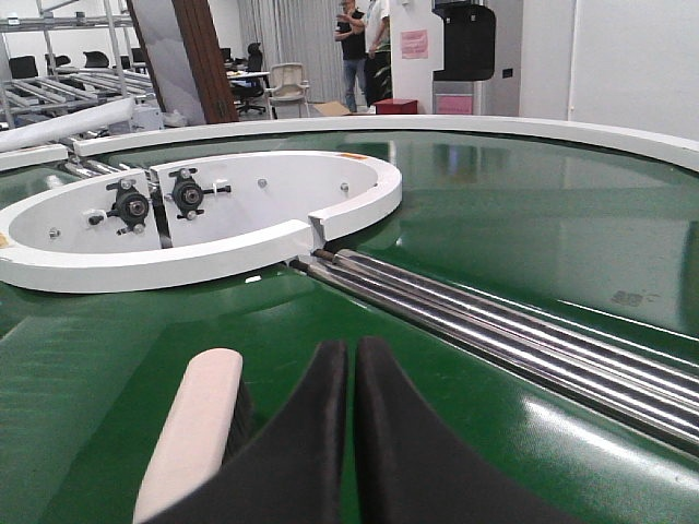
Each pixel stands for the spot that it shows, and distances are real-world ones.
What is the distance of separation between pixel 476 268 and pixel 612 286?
0.451 feet

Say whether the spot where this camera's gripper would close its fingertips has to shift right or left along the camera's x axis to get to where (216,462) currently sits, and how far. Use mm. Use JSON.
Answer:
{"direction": "left", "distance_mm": 68}

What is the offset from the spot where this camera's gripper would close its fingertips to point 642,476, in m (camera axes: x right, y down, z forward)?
(0.170, 0.105, 0.194)

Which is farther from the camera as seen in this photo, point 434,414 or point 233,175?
point 233,175

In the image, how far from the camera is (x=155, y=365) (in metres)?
0.47

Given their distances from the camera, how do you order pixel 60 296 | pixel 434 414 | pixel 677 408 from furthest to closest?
1. pixel 60 296
2. pixel 677 408
3. pixel 434 414

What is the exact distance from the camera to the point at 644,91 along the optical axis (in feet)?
10.50

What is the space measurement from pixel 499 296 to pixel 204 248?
32.8 cm

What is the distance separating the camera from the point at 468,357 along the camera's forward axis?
0.44 metres

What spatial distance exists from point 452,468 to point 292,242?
58.9 cm

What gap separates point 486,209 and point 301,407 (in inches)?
29.95

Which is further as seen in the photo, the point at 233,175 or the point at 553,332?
the point at 233,175

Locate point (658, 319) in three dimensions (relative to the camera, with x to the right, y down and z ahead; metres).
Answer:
(0.273, 0.066, 0.480)

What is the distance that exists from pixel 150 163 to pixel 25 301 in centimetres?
82.7

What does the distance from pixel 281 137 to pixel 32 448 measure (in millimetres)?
1349

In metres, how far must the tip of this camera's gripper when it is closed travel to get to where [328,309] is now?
0.42

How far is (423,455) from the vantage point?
73mm

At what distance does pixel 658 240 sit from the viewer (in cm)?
65.1

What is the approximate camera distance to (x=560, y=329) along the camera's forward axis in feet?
1.55

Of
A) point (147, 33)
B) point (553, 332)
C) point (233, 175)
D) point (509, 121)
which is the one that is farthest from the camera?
point (147, 33)

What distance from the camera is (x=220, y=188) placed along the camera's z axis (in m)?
1.13

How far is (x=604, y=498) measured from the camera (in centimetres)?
30.2

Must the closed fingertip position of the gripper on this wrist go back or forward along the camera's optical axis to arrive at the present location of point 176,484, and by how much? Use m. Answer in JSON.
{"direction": "forward", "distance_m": 0.141}

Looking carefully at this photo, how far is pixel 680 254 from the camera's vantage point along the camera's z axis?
60.4 centimetres

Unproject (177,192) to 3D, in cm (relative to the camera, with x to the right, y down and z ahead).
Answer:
(-34.7, -10.5, 109.2)

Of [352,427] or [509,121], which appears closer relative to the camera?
[352,427]

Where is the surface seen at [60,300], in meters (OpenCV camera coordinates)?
(-0.318, 0.062, 0.599)
